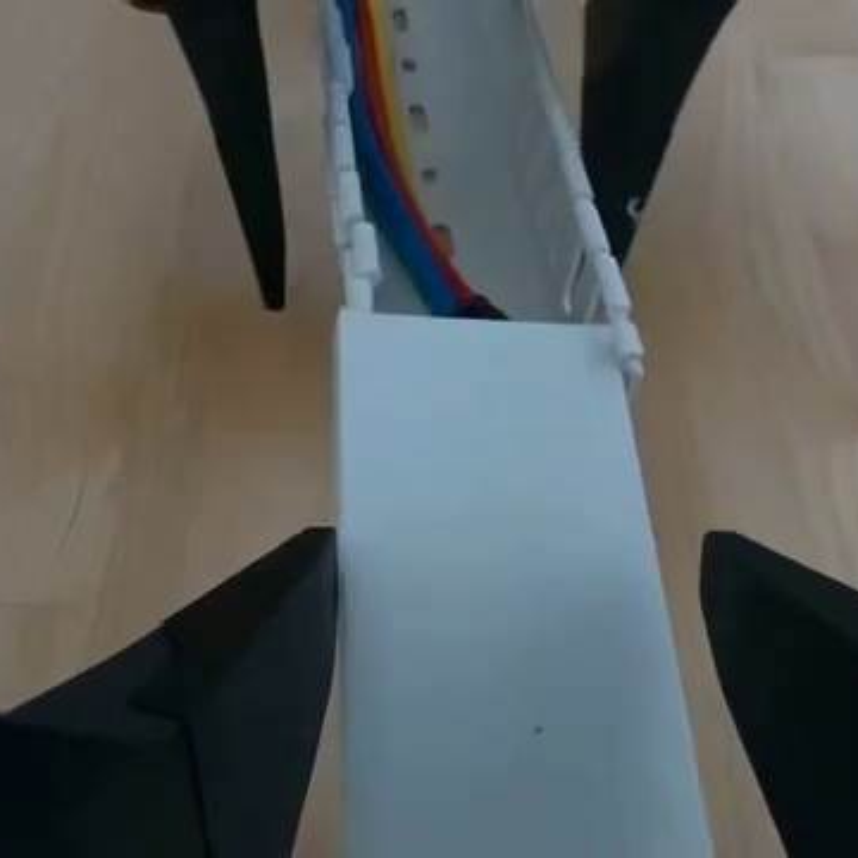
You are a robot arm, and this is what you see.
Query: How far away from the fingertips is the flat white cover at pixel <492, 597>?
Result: 0.3 in.
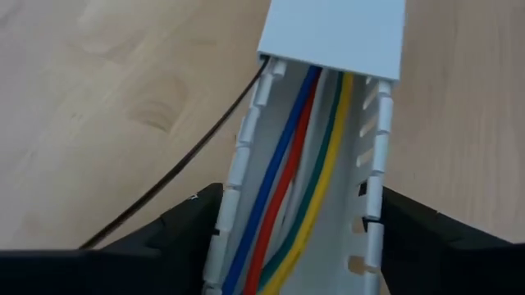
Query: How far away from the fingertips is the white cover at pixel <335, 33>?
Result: 2.6 in.
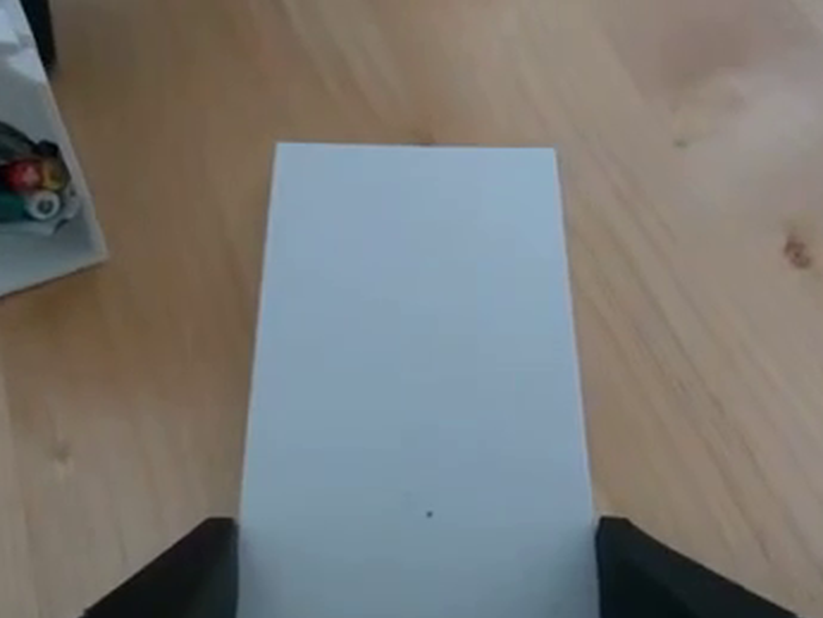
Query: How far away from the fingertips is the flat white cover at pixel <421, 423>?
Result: 0.8 in.
